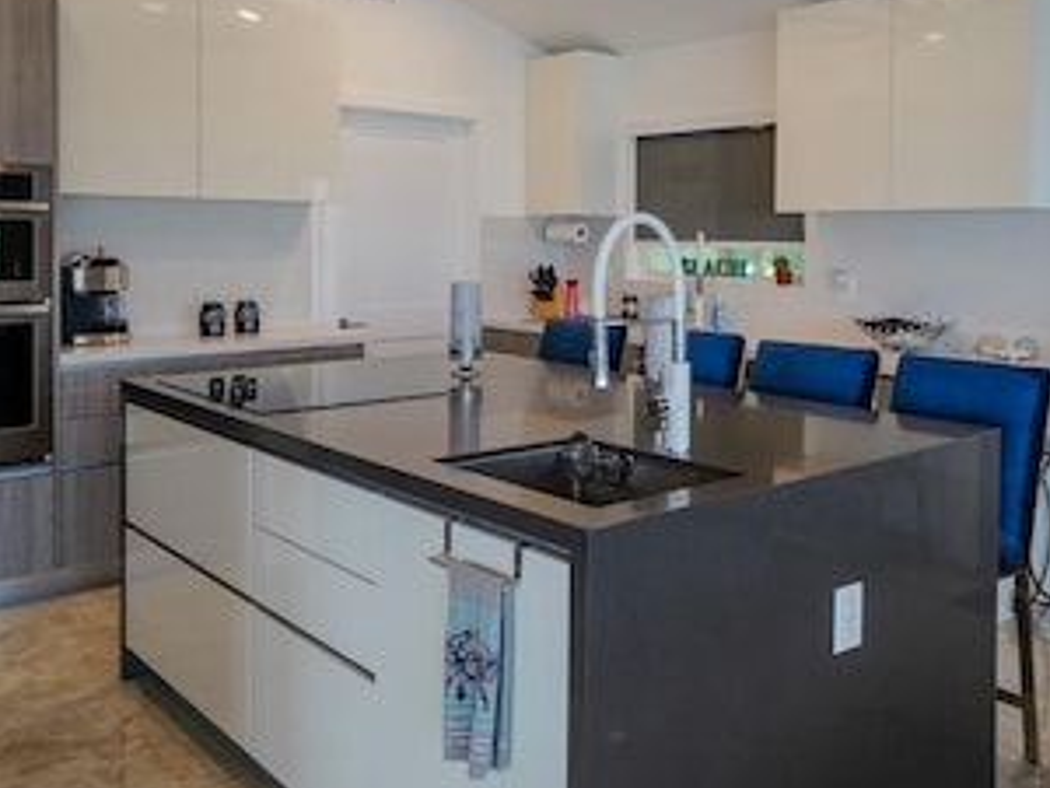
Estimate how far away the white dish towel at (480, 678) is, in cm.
180.6
